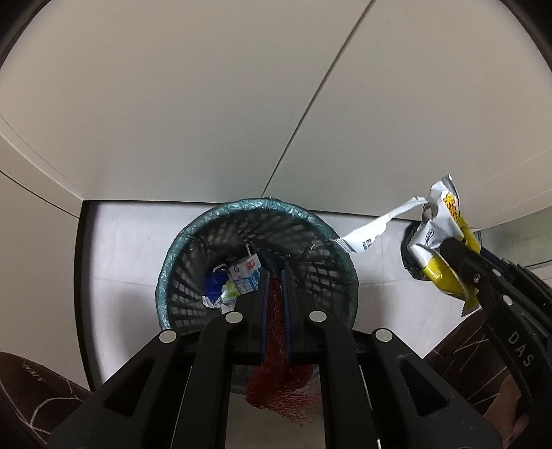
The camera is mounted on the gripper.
beige panelled wall position in the image: x=242, y=104
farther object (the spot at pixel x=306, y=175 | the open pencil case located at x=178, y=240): No open pencil case visible.
teal liner position in the image: x=179, y=248
